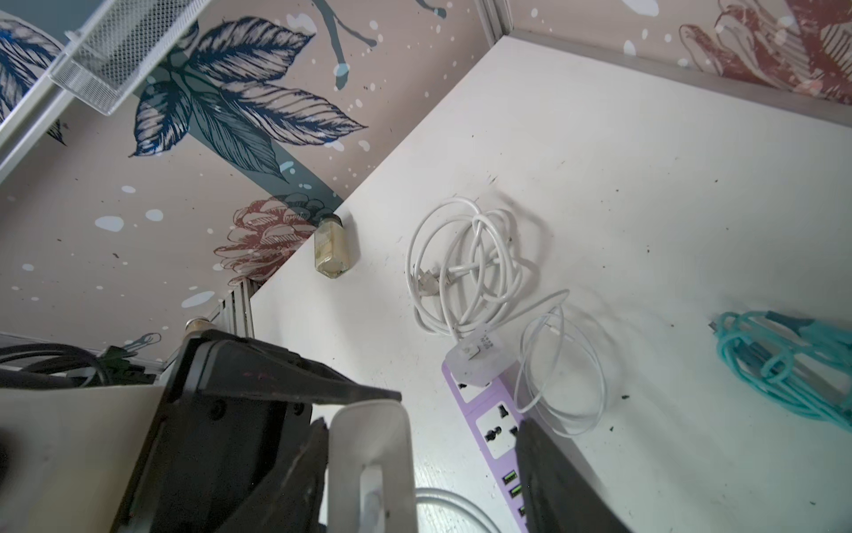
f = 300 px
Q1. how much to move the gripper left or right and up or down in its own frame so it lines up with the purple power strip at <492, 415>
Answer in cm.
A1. Shift 6.3 cm to the right and 15.4 cm down.

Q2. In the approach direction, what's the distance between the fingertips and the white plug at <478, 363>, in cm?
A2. Something like 12.8 cm.

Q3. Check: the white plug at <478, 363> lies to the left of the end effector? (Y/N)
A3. N

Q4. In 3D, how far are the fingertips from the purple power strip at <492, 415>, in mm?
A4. Roughly 210 mm.

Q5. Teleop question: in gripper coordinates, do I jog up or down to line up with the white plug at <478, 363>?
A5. In gripper coordinates, the vertical direction toward the white plug at <478, 363> is down.

